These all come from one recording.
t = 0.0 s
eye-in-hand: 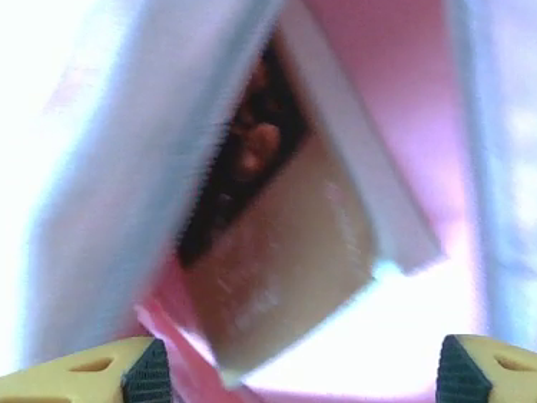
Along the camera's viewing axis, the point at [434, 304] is two hundred thirty-two millimetres out.
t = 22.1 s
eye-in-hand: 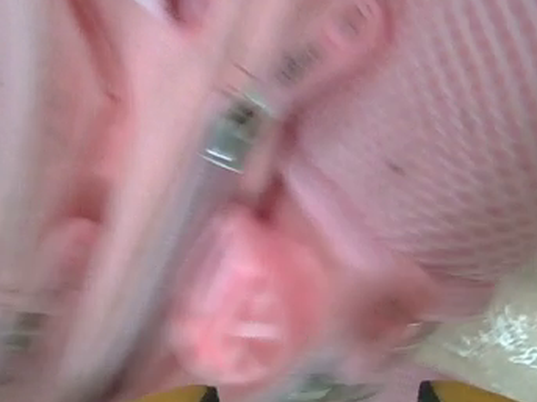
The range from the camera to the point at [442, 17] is ninety-four millimetres.
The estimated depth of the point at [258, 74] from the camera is one hundred fourteen millimetres.
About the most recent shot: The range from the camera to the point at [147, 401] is eighty-six millimetres.
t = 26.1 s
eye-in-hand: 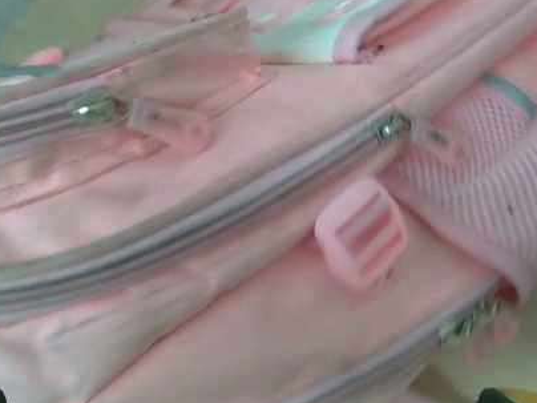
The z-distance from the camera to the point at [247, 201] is one hundred sixty-seven millimetres.
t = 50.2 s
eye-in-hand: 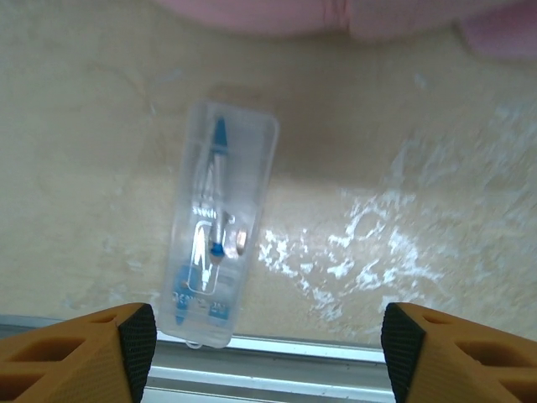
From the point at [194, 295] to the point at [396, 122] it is one hundred forty-one millimetres.
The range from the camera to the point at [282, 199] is one hundred sixty-eight millimetres.
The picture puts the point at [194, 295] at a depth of one hundred eighty-seven millimetres.
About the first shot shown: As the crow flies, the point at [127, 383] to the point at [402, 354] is one hundred ninety-two millimetres.
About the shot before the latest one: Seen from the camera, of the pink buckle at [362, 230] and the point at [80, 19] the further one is the point at [80, 19].
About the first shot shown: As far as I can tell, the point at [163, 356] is ninety-five millimetres from the camera.
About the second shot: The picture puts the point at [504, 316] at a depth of one hundred ninety-two millimetres.
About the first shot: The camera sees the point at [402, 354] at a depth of two hundred forty-eight millimetres.
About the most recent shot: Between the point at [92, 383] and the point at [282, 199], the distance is one hundred seventeen millimetres.
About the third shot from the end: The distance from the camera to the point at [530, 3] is eighty-five millimetres.
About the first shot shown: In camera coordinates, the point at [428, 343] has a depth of two hundred thirty-nine millimetres.
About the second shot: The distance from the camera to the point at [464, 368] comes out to two hundred ten millimetres.
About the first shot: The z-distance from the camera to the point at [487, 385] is seventy-three millimetres.
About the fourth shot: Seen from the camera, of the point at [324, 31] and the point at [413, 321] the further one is the point at [324, 31].
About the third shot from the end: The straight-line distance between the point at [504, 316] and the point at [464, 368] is twenty-nine millimetres.
